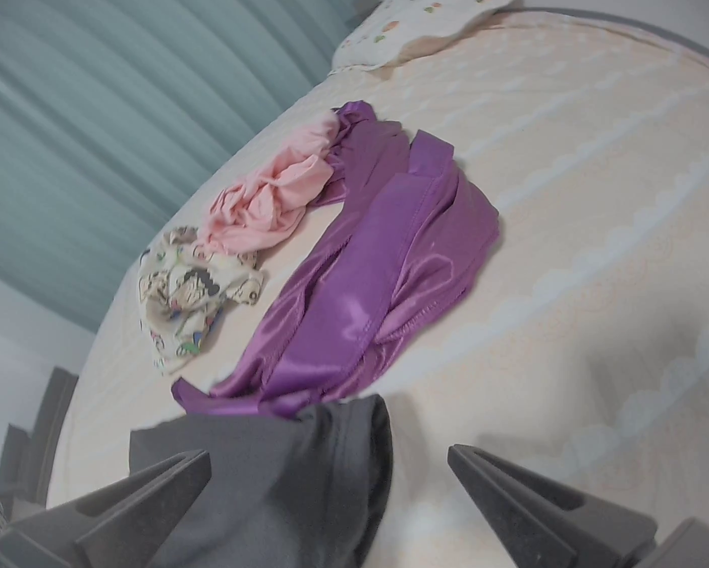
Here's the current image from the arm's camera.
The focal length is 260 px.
Estimate how far from the lens the point at [494, 417] is. Answer in a sentence.
=> I'd estimate 4.2 inches.
Please tell me the depth of the point at [201, 160] as seen from the camera. Tell me briefly.
=> Approximately 51.9 inches.
From the camera, how far is the point at [338, 356]? Tell me briefly.
=> 5.8 inches from the camera.
is the point at [295, 93] more distant from the lens than the point at [428, 178]
=> Yes
Of the two, the point at [233, 232] and the point at [302, 559], which is closest to the camera? Answer in a sentence.
=> That's the point at [302, 559].
Could you work out the distance between the point at [494, 417] and the point at [295, 93]? Answer in a sentence.
=> My estimate is 64.0 inches.
how far is it the point at [338, 356] to the point at [233, 232]
Tell me briefly.
=> 8.0 inches or so.
